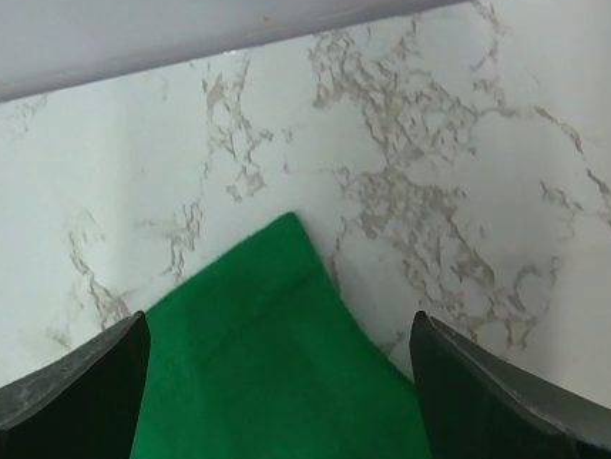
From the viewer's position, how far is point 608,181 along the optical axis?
14.9cm

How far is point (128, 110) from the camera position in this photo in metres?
0.19

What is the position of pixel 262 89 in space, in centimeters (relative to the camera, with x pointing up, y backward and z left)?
(4.4, -17.6, 1.4)

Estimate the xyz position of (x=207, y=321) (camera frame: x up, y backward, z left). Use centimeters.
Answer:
(-2.8, -16.9, 3.0)

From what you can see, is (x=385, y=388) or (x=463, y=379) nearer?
(x=463, y=379)

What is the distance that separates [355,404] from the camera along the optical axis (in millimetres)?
155

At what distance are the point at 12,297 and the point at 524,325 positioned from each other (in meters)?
0.17

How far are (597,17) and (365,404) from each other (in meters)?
0.12

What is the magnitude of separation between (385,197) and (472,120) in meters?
0.03

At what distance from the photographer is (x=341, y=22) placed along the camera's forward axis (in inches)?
6.86

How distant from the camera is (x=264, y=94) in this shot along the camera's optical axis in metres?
0.18

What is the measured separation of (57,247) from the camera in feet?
0.61

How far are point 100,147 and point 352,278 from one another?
9.7 cm

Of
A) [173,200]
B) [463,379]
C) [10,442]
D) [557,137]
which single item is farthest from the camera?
[173,200]

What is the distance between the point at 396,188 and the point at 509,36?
0.05 m

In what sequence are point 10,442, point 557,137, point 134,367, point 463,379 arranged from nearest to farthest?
point 10,442, point 463,379, point 134,367, point 557,137

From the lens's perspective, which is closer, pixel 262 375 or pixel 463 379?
pixel 463 379

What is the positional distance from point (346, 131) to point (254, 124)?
2.9cm

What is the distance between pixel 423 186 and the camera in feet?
0.53

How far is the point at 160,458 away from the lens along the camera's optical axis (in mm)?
166

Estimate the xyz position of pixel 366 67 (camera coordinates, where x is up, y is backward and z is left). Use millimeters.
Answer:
(48, -169, -18)

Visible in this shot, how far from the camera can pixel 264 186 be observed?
0.17 meters

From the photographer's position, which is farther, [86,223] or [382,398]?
[86,223]
